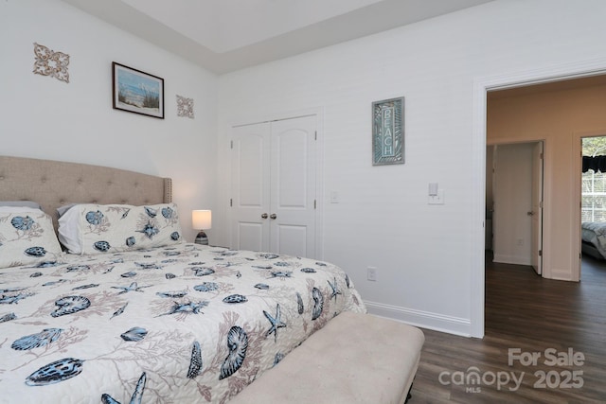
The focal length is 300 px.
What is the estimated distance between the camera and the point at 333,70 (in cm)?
306

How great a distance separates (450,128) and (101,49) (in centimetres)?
308

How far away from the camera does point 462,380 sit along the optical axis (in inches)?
73.0

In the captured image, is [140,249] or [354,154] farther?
[354,154]

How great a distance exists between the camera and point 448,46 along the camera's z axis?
254cm

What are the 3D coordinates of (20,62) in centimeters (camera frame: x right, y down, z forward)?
(-205, -101, 220)

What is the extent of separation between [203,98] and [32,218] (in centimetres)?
230

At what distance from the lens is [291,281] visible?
1498 millimetres

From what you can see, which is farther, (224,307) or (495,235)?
(495,235)

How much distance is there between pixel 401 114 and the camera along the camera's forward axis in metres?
2.72

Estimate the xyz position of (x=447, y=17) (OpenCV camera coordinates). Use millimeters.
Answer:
(1203, -1538, 2531)

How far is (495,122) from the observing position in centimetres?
459

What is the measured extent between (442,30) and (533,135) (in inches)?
110

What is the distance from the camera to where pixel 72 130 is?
97.8 inches

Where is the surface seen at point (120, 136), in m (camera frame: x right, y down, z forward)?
(-1.69, -0.61, 2.82)

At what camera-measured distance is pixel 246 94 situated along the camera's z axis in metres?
3.64

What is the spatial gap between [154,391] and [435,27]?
3065mm

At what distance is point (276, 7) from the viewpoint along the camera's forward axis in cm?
283

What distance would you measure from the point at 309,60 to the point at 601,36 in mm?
2297

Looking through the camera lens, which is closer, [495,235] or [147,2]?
[147,2]

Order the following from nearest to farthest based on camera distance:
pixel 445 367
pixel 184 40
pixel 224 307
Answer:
pixel 224 307
pixel 445 367
pixel 184 40

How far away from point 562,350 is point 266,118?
332cm

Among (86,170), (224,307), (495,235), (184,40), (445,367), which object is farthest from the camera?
(495,235)
